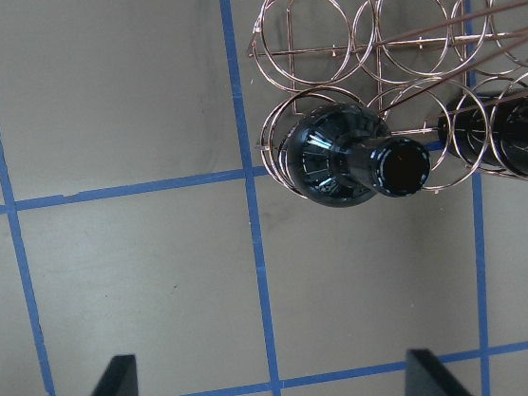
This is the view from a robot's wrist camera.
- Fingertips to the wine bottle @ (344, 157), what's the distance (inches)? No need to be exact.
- 5 in
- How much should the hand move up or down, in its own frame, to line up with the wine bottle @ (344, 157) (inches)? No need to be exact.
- 3 in up
